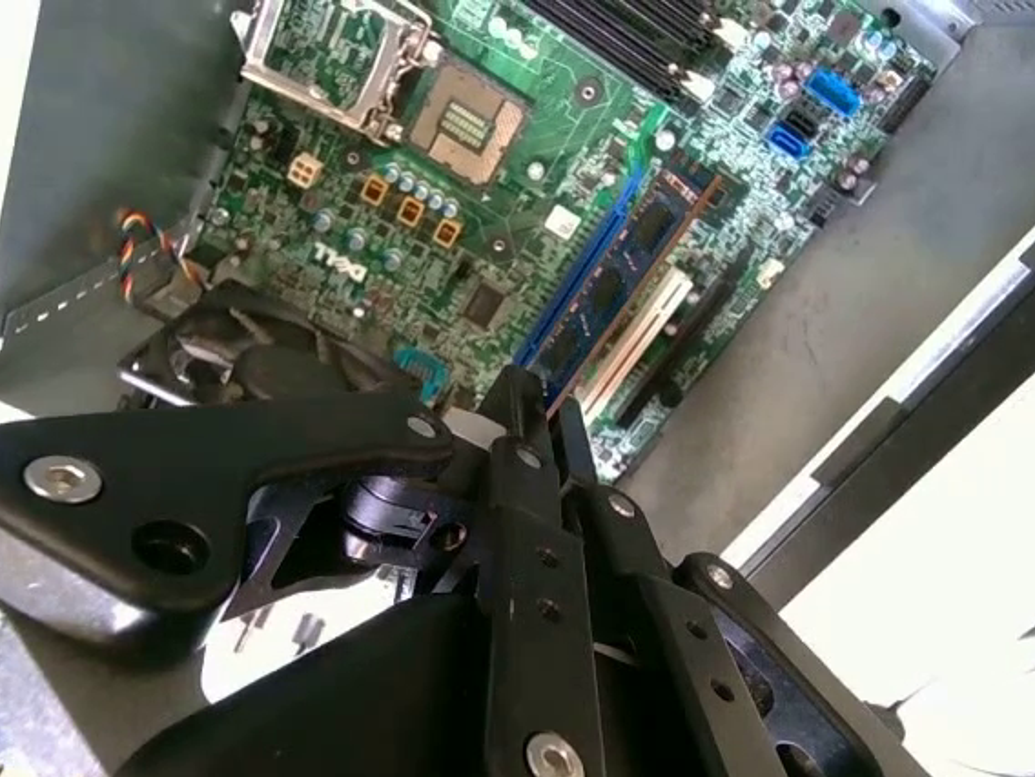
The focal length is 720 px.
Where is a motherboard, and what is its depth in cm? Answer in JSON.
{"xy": [569, 190], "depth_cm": 32.0}
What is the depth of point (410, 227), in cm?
33.1
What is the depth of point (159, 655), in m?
0.067
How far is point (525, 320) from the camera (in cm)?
35.1
